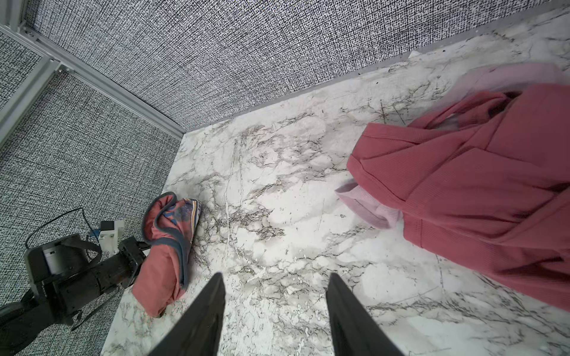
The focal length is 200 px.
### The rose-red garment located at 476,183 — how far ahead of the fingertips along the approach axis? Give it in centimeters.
Approx. 9.6 cm.

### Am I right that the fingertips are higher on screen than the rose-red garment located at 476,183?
No.

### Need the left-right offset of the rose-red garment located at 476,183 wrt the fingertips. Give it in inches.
About 7.4 in right, I think.

